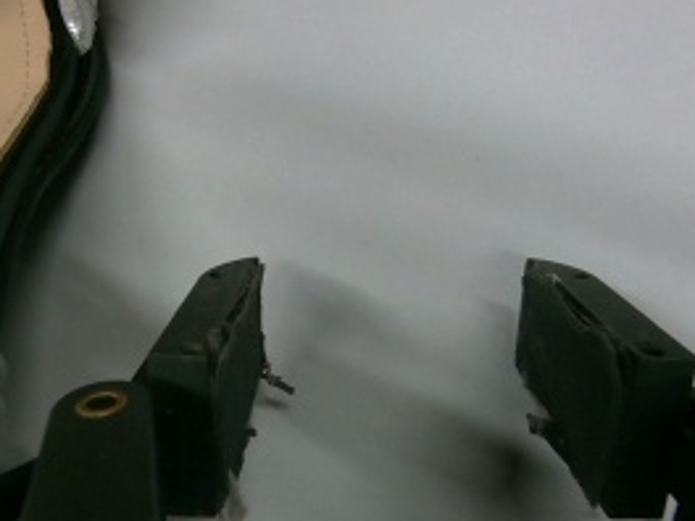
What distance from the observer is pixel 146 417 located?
6.2cm

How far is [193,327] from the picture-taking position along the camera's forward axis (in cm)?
7.3

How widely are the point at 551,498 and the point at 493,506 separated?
0.035 feet

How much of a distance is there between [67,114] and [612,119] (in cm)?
12.0

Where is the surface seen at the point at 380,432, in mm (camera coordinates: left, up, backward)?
(-6, -33, -110)

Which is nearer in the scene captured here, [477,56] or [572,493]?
[572,493]

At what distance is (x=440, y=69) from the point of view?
13.6 centimetres

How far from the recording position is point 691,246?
116mm

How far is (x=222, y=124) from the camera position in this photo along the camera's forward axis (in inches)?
5.38

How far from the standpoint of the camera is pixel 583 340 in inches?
2.89

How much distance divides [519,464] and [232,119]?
0.10 metres

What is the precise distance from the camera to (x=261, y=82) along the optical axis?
0.14 metres

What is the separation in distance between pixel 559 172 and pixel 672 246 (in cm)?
2.7

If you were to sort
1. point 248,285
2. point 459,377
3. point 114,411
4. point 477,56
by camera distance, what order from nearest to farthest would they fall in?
point 114,411, point 248,285, point 459,377, point 477,56

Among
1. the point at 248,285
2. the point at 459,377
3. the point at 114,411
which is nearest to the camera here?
the point at 114,411

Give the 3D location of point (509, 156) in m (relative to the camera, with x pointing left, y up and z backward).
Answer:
(-0.036, 0.023, -0.127)

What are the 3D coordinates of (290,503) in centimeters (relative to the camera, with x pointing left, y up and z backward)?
(1.1, -4.6, -10.8)

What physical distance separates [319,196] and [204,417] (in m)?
0.07

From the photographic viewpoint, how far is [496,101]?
0.13 meters

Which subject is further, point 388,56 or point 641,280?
point 388,56

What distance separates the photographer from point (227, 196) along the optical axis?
5.13 inches
